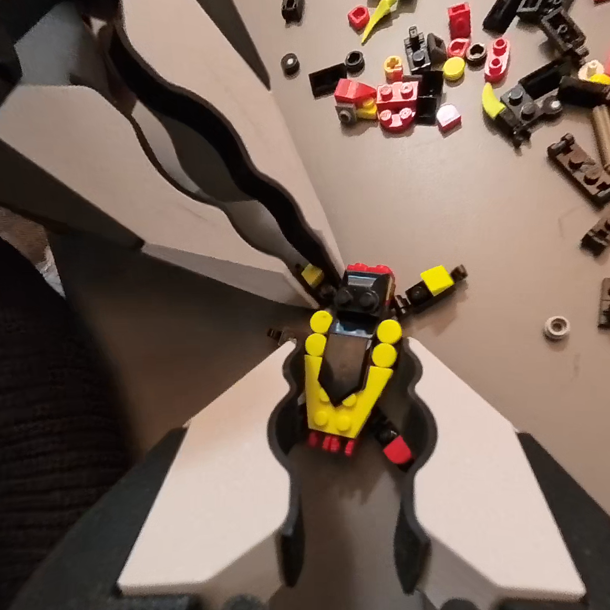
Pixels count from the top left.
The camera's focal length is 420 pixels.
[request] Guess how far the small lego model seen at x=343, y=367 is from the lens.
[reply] Estimated at 5.3 in.
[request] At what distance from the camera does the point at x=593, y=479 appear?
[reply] I'd say 4.6 in.
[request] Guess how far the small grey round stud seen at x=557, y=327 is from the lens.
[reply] Estimated at 5.3 in.
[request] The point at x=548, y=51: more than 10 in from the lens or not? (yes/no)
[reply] no
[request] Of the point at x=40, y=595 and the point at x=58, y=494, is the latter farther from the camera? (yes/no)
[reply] yes
